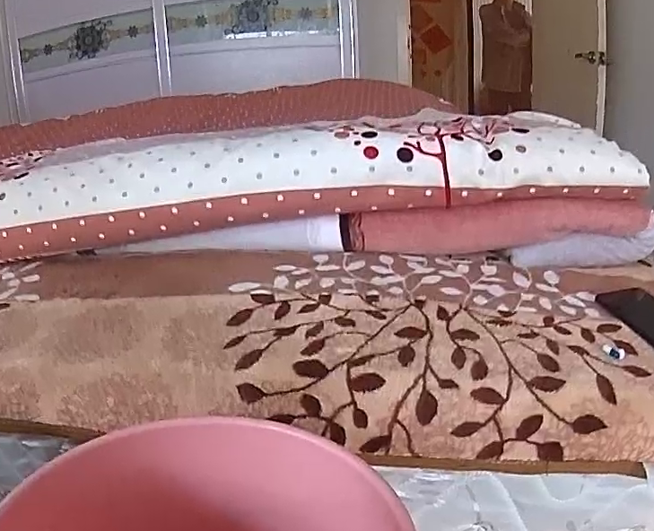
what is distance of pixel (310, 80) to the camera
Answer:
249.9 cm.
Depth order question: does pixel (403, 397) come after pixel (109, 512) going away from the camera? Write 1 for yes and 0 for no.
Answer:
1
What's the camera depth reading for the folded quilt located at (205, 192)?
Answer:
58.4 cm.
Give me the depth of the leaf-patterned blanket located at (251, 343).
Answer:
44.8 cm.
